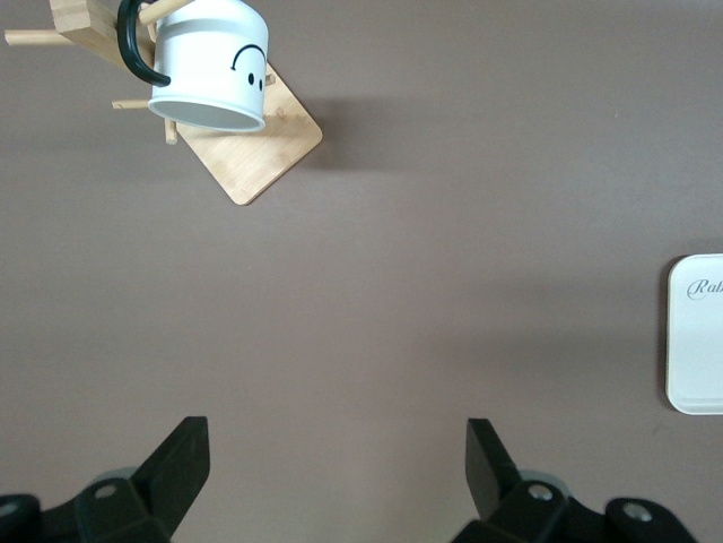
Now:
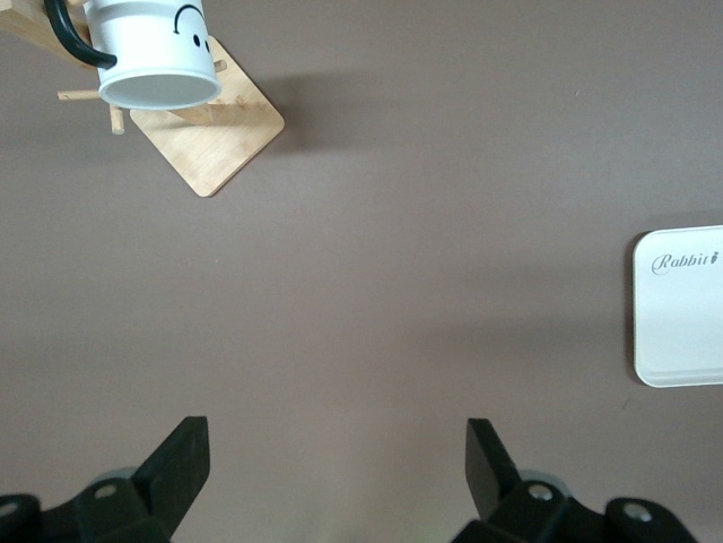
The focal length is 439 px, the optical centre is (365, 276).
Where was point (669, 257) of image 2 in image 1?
[706, 282]
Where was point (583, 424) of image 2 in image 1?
[611, 448]
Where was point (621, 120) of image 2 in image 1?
[660, 143]
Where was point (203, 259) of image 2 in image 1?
[237, 266]
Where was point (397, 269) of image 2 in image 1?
[427, 283]
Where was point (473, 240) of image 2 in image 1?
[505, 257]
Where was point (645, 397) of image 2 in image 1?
[676, 424]
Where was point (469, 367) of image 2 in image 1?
[496, 384]
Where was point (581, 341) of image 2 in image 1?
[611, 363]
